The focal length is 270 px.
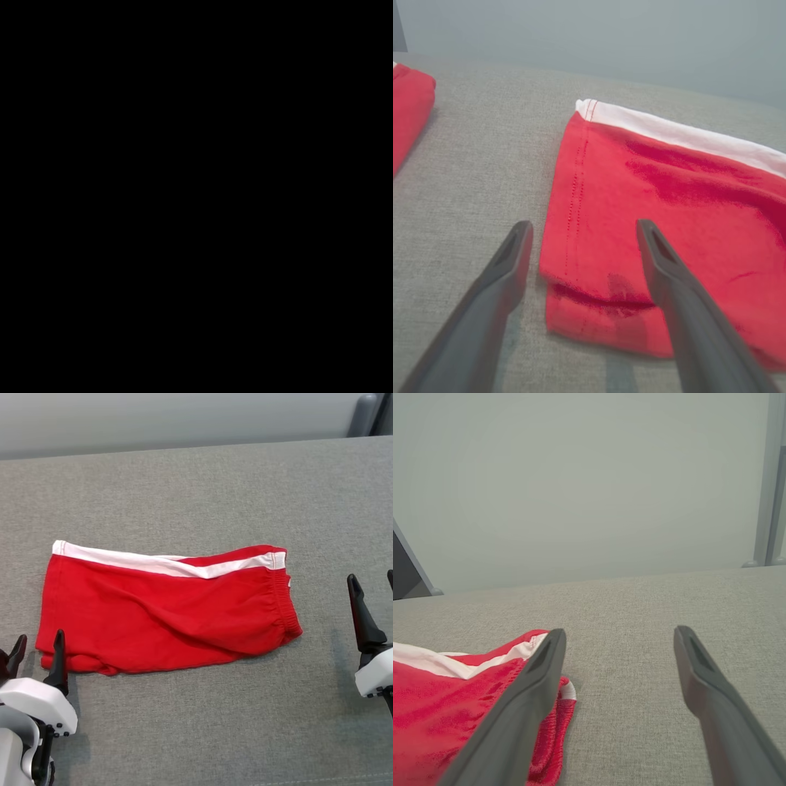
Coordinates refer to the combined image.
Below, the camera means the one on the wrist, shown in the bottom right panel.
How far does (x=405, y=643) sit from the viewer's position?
373 millimetres

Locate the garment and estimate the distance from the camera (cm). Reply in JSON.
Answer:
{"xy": [404, 715], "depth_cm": 23.5}

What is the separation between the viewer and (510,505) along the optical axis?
659 mm

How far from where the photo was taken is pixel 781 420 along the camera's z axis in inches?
18.74

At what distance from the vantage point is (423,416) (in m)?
0.58

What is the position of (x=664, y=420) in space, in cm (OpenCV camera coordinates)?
(14.6, -33.3, 51.3)

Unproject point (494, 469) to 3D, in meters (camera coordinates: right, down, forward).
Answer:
(-0.211, -0.269, 0.621)

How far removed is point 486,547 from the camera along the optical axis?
28.71 inches

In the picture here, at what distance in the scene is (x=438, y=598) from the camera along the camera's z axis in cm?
52.0

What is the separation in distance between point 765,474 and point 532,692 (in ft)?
2.13

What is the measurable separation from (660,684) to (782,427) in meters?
0.57

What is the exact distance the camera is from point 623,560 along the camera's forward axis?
26.94 inches

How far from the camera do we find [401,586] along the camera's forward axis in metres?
1.30

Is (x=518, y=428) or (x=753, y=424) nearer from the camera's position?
(x=753, y=424)

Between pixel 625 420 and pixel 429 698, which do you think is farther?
pixel 625 420

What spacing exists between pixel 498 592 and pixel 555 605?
14.1 centimetres

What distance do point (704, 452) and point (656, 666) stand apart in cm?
48.6

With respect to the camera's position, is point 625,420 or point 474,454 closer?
point 625,420
